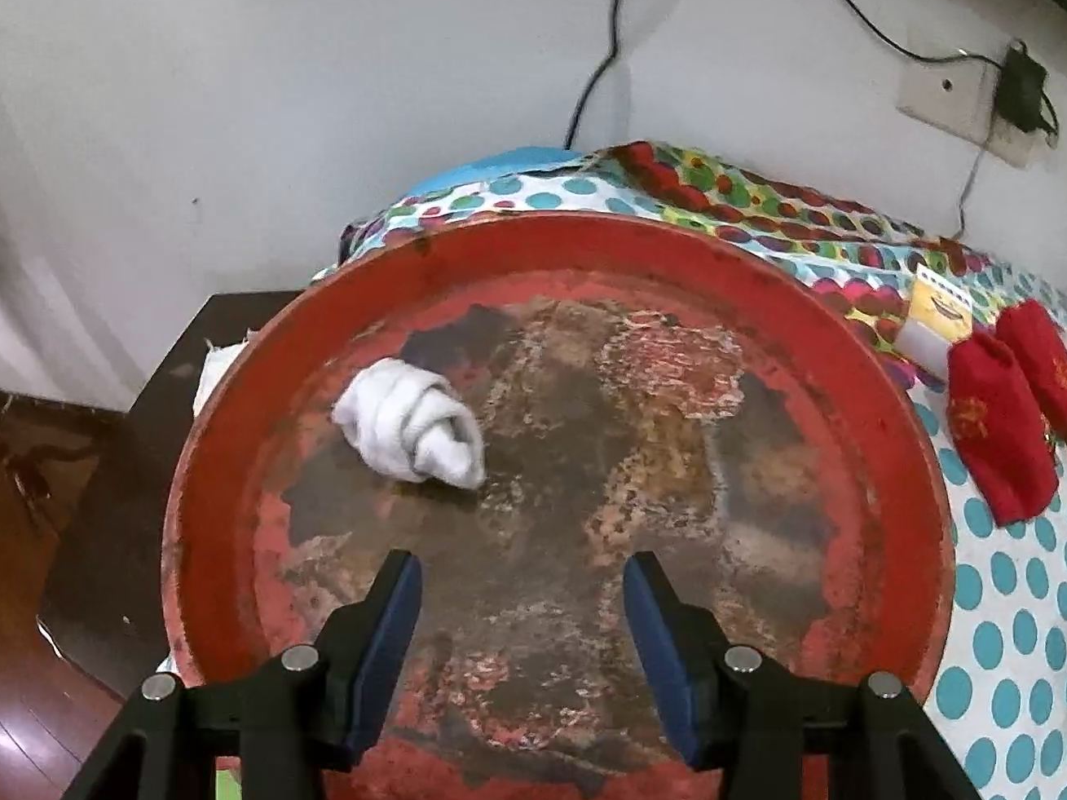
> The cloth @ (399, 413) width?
1.7 in or so.
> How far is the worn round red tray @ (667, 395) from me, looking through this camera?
9.2 in or so.
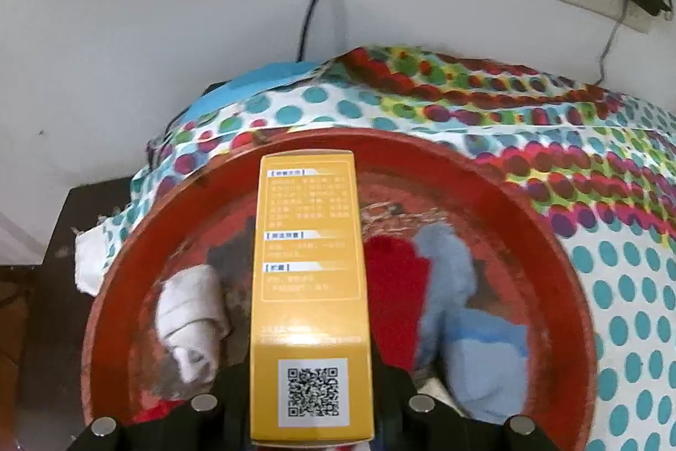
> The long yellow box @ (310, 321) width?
1.2 in or so.
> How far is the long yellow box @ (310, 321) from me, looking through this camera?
3.3 in or so.
